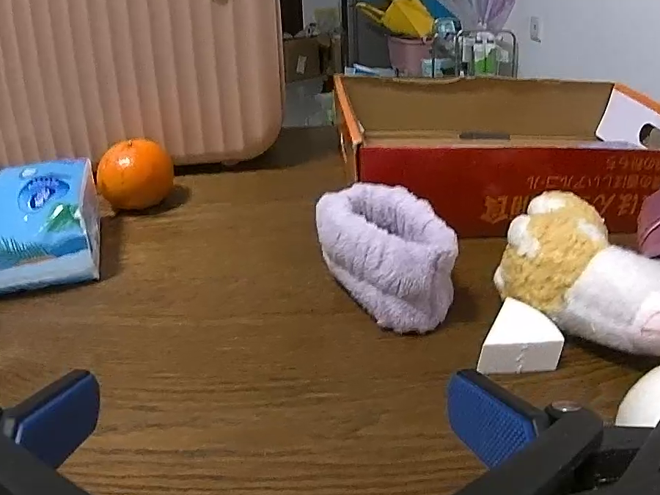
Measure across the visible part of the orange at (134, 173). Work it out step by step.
Real span ≈ 5.8 cm
Opposite edges: (134, 139), (134, 210)
Span in pixels = 210 - 139 = 71 px
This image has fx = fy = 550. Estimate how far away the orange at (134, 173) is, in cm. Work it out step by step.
Depth = focal length · real span / span in pixels = 550 · 5.8 / 71 = 44.9 cm
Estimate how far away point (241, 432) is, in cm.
23.6
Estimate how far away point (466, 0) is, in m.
2.396
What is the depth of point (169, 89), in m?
0.466
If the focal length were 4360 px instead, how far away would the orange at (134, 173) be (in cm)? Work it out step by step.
Depth = focal length · real span / span in pixels = 4360 · 5.8 / 71 = 356.2 cm
